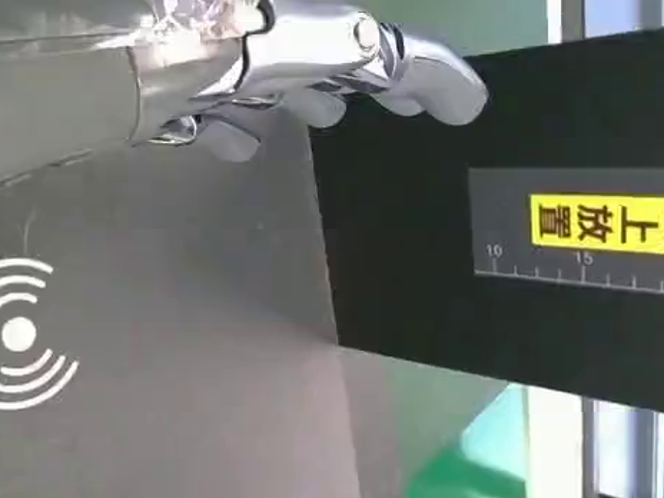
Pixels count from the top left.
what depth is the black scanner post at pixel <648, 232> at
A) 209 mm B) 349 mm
A) 209 mm
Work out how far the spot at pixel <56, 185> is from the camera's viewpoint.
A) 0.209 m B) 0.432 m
A) 0.209 m
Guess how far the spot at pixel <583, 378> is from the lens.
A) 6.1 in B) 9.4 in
B) 9.4 in
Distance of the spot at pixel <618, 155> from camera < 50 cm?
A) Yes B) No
A) Yes
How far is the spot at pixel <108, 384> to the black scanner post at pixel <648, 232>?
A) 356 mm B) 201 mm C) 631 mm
B) 201 mm
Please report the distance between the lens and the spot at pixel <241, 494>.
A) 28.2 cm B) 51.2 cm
A) 28.2 cm
